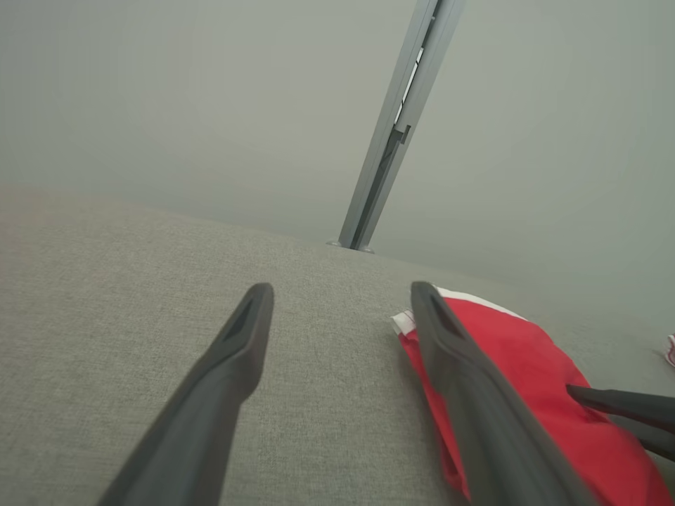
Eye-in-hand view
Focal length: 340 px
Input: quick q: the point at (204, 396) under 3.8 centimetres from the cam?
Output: no
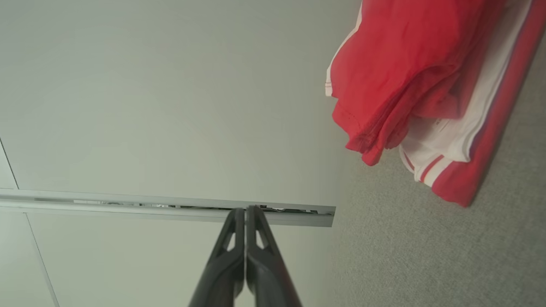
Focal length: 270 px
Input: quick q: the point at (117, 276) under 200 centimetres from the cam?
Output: yes
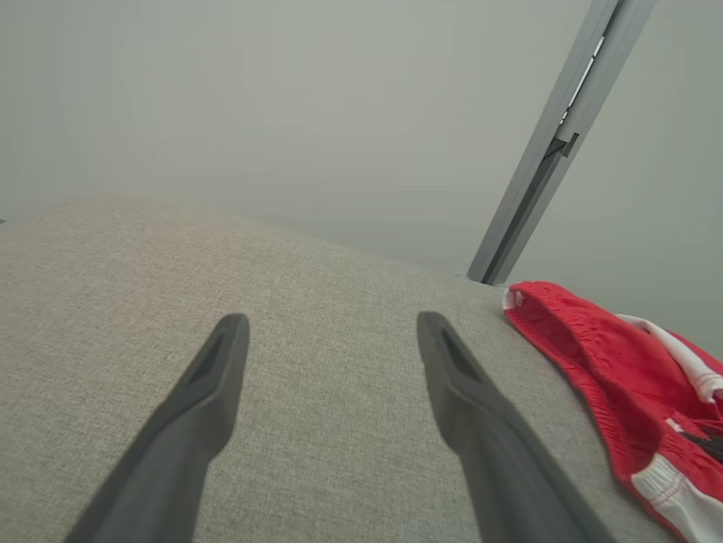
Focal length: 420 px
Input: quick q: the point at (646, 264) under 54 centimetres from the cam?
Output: no
